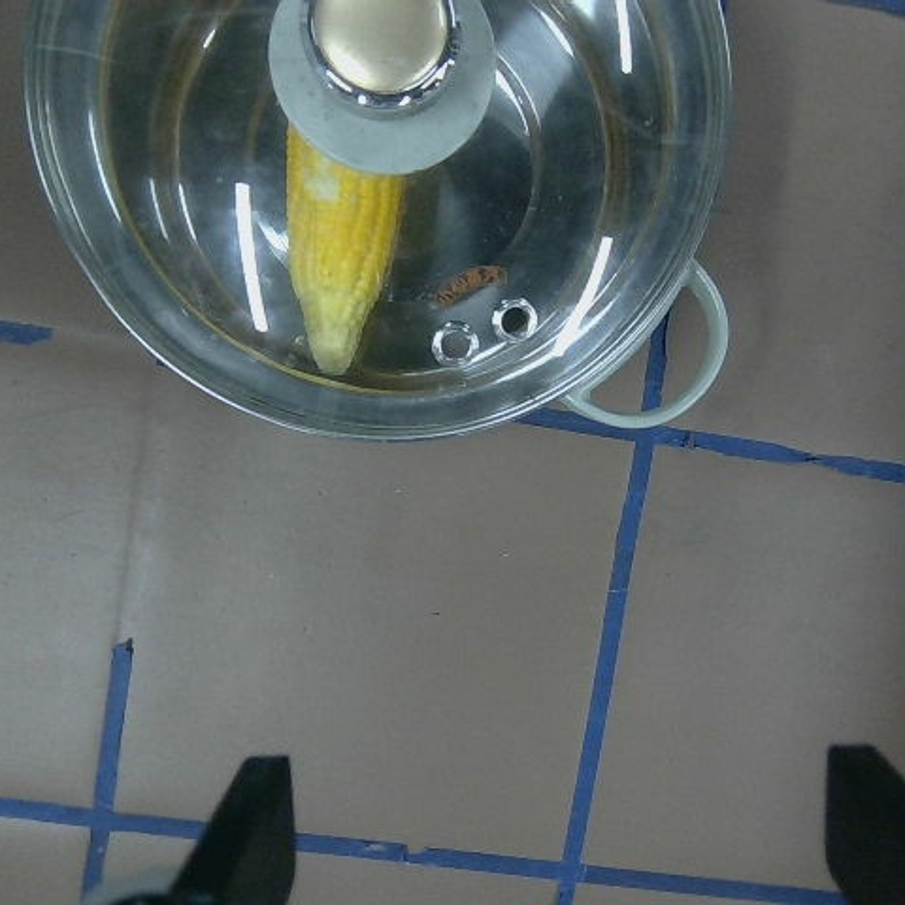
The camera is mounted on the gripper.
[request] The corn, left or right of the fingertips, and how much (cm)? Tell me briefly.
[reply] 7.0cm to the left, roughly.
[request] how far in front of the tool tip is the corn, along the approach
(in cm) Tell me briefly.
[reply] 19.7cm ahead.
